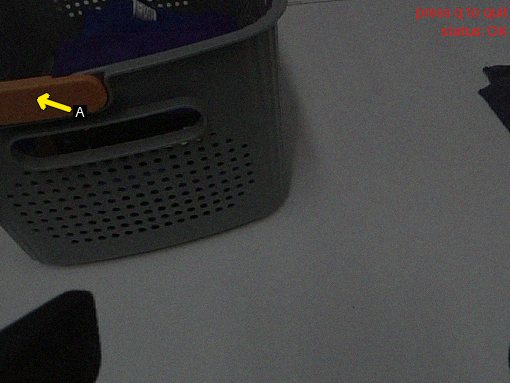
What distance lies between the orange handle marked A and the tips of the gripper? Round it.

~21 cm

